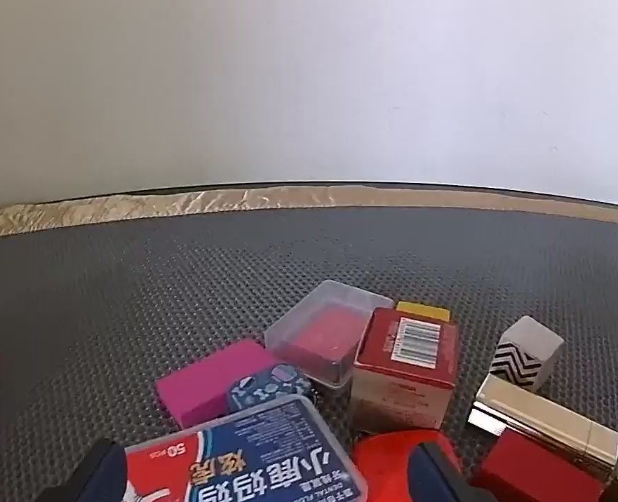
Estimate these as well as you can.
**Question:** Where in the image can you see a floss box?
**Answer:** 245,499

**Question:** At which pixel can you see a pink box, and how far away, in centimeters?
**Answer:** 210,386, 21 cm

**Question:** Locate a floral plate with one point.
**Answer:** Not found

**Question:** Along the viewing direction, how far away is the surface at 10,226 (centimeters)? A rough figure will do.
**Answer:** 48 cm

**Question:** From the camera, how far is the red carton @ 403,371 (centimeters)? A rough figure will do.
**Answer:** 18 cm

